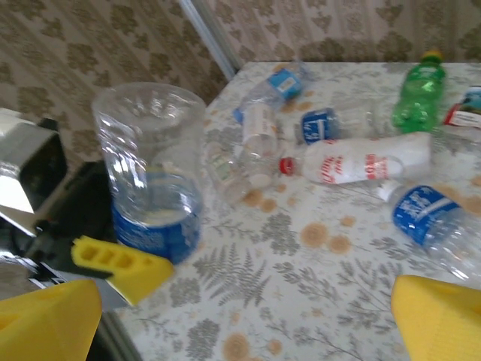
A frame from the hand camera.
Does a 70 cm forward stroke of the gripper leave the fingertips short of the green bottle at column 415, row 114?
A. No
B. Yes
Answer:
A
In a straight line, is the white bottle at column 344, row 161 within 20 cm of where the gripper's fingertips are?
A. No
B. Yes
Answer:
A
Looking at the image, is the green bottle at column 415, row 114 to the left or to the right of the gripper's fingertips?
A. left
B. right
Answer:
B
In this image, would the red cap at column 286, row 165 be right or left of the green bottle at column 415, row 114?
A. right
B. left
Answer:
B
